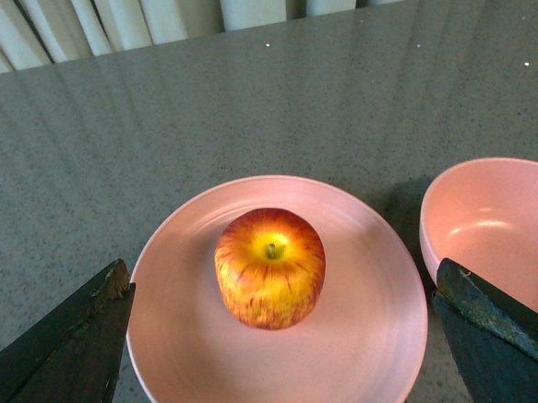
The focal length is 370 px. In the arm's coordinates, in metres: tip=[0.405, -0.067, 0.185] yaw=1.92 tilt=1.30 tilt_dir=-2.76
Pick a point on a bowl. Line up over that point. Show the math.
Bowl: at (488, 229)
Spot straight below the gripper: below the picture
Gap right in the picture ≈ 0.170 m
Gap up in the picture ≈ 0.118 m
Picture right, in the arm's axes = (cos(yaw), sin(yaw)) = (cos(1.92), sin(1.92)) = (-0.342, 0.940)
Picture up, in the arm's axes = (-sin(yaw), cos(yaw)) = (-0.940, -0.342)
Move = gap right · picture right + gap up · picture up = 0.170 · (-0.342, 0.940) + 0.118 · (-0.940, -0.342) = (-0.169, 0.119) m
Target = tip + move = (0.405, -0.067) + (-0.169, 0.119) = (0.236, 0.052) m
Distance to move = √((-0.169)² + 0.119²) = 0.207 m
Lined up already (within 0.02 m)? 0.207 ≥ 0.02, so no
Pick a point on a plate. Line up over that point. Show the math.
Plate: at (354, 348)
Spot straight below the gripper: below the picture
Gap right in the picture ≈ 0.052 m
Gap up in the picture ≈ 0.034 m
Picture right, in the arm's axes = (cos(yaw), sin(yaw)) = (cos(1.92), sin(1.92)) = (-0.342, 0.940)
Picture up, in the arm's axes = (-sin(yaw), cos(yaw)) = (-0.940, -0.342)
Move = gap right · picture right + gap up · picture up = 0.052 · (-0.342, 0.940) + 0.034 · (-0.940, -0.342) = (-0.050, 0.037) m
Target = tip + move = (0.405, -0.067) + (-0.050, 0.037) = (0.355, -0.030) m
Distance to move = √((-0.050)² + 0.037²) = 0.062 m
Lined up already (within 0.02 m)? 0.062 ≥ 0.02, so no
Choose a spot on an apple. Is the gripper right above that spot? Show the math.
Apple: at (270, 266)
Spot straight below the gripper: below the picture
Gap right in the picture ≈ 0.001 m
Gap up in the picture ≈ 0.057 m
Picture right, in the arm's axes = (cos(yaw), sin(yaw)) = (cos(1.92), sin(1.92)) = (-0.342, 0.940)
Picture up, in the arm's axes = (-sin(yaw), cos(yaw)) = (-0.940, -0.342)
Move = gap right · picture right + gap up · picture up = 0.001 · (-0.342, 0.940) + 0.057 · (-0.940, -0.342) = (-0.054, -0.019) m
Target = tip + move = (0.405, -0.067) + (-0.054, -0.019) = (0.351, -0.086) m
Distance to move = √((-0.054)² + (-0.019)²) = 0.057 m
Lined up (within 0.02 m)? 0.057 ≥ 0.02, so no
